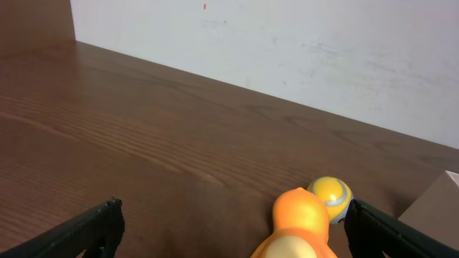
Input: Would the fingertips undershoot the level of the orange toy at (297, 240) were the gripper moved 10 centimetres forward along its axis?
a. No
b. Yes
Output: a
Input: Toward which side edge of the image should the ball at (330, 189) be moved to line up with the gripper?
a. left
b. right
Output: a
Input: If the robot moves its gripper to the left, does the gripper head toward the orange toy at (297, 240)?
a. No
b. Yes
Output: a
Input: In the image, to move the ball at (330, 189) to the orange toy at (297, 240), is the direction down or up?
a. up
b. down
Output: b
